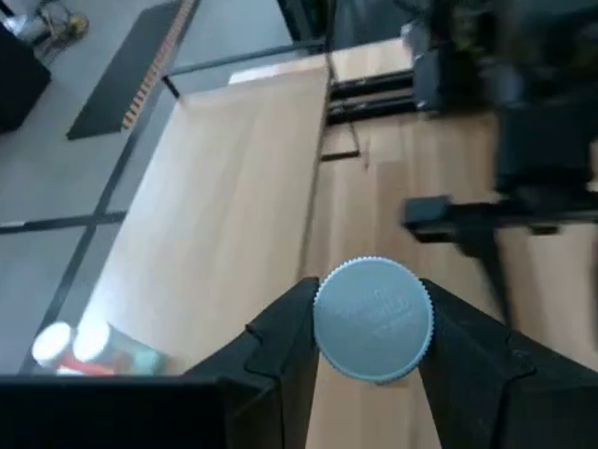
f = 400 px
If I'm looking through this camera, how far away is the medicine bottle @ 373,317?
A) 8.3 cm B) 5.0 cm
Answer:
A)
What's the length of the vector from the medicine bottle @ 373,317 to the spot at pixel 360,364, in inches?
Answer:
0.4 in
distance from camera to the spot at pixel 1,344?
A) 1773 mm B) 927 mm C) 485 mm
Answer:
A)
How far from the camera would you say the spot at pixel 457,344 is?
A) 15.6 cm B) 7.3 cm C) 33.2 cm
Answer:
B)
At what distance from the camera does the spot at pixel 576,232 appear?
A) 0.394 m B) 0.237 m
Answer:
A)
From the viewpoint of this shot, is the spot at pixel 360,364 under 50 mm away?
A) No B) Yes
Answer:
A)
